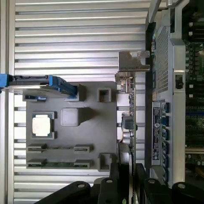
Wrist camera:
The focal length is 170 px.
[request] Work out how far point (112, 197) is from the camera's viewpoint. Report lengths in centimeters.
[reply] Depth: 7.7 centimeters.
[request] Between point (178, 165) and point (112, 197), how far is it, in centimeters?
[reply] I get 17.5 centimeters.
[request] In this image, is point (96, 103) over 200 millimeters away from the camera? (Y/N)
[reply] Y
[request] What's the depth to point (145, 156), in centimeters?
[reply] Maybe 36.9 centimeters.
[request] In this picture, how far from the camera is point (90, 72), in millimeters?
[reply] 402 millimeters or so.
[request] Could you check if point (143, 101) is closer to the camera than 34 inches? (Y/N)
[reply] Y
